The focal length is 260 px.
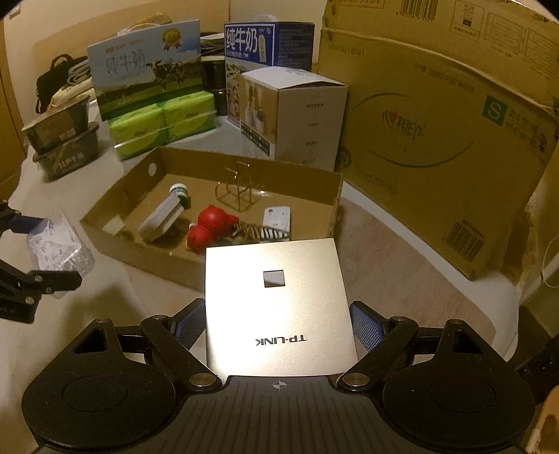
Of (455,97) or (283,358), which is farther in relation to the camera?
(455,97)

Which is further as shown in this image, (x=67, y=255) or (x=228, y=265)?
(x=67, y=255)

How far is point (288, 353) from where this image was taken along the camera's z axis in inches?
4.60

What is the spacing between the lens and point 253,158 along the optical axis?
1.268 ft

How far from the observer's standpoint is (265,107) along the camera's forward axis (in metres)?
0.338

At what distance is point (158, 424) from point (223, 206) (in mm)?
379

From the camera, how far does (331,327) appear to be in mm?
124

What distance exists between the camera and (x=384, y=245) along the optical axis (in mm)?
360

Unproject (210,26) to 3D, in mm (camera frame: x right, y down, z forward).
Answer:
(-461, -1439, 1255)

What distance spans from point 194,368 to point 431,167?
0.361m

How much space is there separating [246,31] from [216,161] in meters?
0.296

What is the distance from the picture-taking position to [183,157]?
1.379ft

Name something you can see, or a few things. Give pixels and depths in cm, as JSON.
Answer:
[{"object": "floss box", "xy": [56, 244], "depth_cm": 16.6}, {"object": "silver TP-LINK box", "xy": [278, 307], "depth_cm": 13.0}]

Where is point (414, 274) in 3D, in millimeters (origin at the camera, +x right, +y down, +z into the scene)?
(187, 46, 325)

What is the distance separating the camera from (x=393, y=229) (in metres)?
0.383

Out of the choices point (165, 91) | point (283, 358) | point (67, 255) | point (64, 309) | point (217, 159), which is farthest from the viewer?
point (165, 91)

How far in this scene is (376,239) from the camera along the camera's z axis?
1.208 feet

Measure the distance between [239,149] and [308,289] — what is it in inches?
18.25
